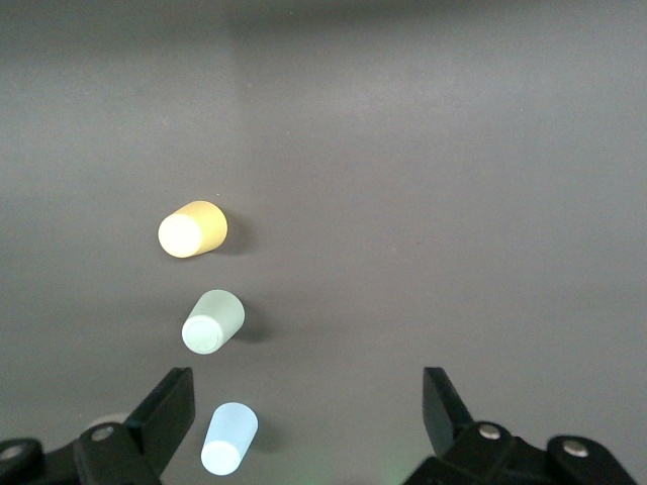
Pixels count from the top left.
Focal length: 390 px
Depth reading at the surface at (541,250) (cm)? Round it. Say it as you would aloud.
Fifty-eight centimetres
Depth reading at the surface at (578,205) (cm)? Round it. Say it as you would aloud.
Fifty-six centimetres
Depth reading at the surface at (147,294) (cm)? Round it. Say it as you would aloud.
Sixty centimetres
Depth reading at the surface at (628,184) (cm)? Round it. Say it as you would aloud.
Fifty-five centimetres
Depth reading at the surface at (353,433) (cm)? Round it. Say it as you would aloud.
Sixty-four centimetres
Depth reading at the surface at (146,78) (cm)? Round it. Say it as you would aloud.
Fifty-four centimetres
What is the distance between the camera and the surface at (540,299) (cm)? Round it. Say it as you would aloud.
Fifty-nine centimetres
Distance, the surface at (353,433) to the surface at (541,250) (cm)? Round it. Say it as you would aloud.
Forty-two centimetres
